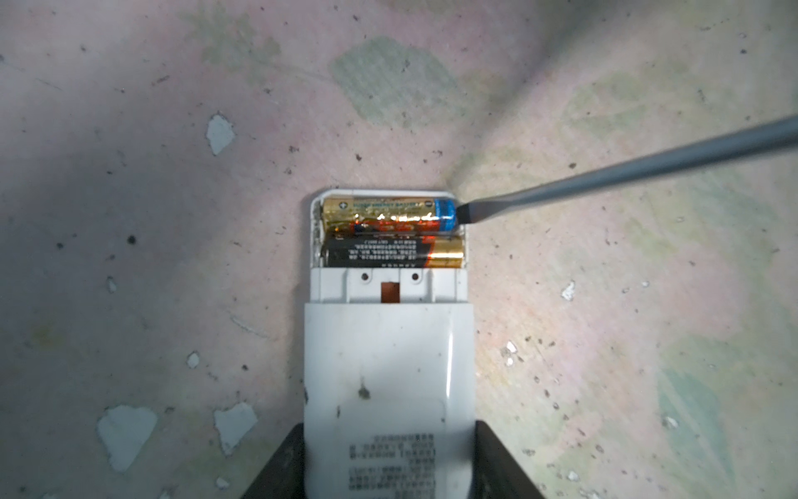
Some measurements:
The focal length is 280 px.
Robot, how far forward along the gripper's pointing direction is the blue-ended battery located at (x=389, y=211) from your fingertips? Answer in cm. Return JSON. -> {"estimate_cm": 2.7}
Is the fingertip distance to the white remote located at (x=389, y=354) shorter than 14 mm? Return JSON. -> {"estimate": false}
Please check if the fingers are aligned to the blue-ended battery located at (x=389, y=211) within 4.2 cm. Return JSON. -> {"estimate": false}
